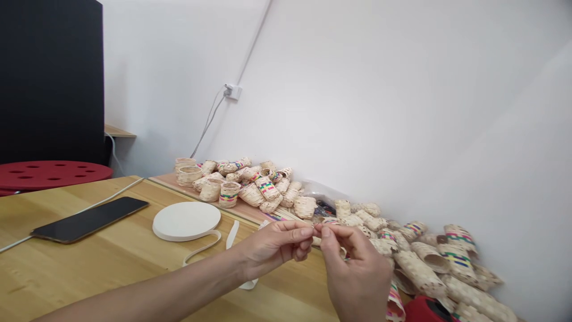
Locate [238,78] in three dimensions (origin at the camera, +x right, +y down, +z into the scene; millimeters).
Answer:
(-246, -594, 762)

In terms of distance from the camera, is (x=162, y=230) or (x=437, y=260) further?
(x=437, y=260)

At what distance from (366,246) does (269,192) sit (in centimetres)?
42.1

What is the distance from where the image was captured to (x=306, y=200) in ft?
1.97

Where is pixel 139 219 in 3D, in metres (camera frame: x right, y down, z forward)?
(-0.387, 0.204, 0.379)

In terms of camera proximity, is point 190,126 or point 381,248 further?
point 190,126

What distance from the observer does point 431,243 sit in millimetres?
534

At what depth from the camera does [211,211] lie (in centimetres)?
45.0

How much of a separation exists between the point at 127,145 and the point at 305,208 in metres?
1.38

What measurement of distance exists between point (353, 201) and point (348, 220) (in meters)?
0.26

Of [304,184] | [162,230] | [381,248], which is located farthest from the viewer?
[304,184]

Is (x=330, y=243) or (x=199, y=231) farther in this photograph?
(x=199, y=231)

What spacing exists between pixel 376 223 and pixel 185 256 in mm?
652

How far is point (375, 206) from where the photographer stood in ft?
2.24

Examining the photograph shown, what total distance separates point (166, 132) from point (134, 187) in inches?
25.98

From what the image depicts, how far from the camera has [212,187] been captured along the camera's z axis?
516 mm

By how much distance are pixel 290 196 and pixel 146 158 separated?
112.5 cm

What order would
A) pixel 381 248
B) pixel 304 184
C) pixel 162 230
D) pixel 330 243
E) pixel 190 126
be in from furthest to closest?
pixel 190 126, pixel 304 184, pixel 381 248, pixel 162 230, pixel 330 243

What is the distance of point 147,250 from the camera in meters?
0.31

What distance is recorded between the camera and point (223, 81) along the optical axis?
0.76 meters

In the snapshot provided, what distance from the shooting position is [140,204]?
42.1 centimetres

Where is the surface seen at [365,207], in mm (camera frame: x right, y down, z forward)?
(394, 294, 688)

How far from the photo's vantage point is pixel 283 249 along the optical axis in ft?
0.73
